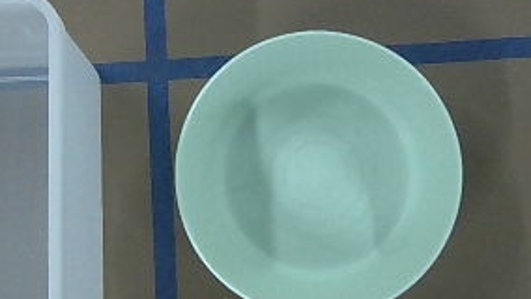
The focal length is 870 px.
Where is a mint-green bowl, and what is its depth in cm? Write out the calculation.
Pixel: (318, 159)
Opposite edges: (176, 175), (460, 175)
Span in pixels = 460 - 176 = 284 px
True span ≈ 12.0 cm
Distance from the camera = focal length · true span / span in pixels = 870 · 12.0 / 284 = 36.8 cm
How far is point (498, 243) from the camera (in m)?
0.402
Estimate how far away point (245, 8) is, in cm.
41.5
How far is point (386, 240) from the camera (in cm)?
39.9
